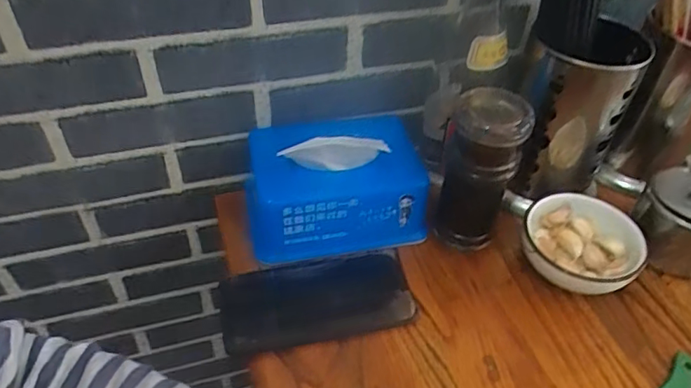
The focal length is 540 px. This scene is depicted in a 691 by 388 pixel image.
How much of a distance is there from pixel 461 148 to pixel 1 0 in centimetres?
34.4

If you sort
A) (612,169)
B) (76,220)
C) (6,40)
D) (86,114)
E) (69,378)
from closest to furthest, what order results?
(69,378)
(6,40)
(86,114)
(76,220)
(612,169)

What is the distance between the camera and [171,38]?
420 millimetres

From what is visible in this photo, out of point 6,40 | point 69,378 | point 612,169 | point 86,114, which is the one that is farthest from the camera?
point 612,169

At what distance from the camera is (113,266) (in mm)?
569

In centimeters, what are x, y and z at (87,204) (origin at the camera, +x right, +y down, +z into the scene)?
(-23.9, 1.0, 50.1)

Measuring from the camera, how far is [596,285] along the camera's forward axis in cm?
43.8

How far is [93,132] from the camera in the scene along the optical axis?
0.450 metres

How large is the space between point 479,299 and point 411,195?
10.7 centimetres

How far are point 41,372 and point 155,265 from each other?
29.2 centimetres

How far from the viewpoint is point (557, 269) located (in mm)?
446

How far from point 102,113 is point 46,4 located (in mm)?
93

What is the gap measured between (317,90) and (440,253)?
191 millimetres

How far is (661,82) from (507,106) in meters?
0.189

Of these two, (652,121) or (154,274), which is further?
(154,274)

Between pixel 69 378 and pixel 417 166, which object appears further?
pixel 417 166

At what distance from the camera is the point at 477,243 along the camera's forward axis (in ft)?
1.615

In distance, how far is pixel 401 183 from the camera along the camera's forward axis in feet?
1.514

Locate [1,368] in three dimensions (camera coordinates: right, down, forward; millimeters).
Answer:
(-186, 94, 292)

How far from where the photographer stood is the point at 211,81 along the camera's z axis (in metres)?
0.457

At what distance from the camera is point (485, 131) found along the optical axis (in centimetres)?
41.9

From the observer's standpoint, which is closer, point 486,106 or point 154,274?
point 486,106

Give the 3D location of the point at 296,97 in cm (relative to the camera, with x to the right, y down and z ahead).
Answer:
(-4.7, -9.2, 51.2)
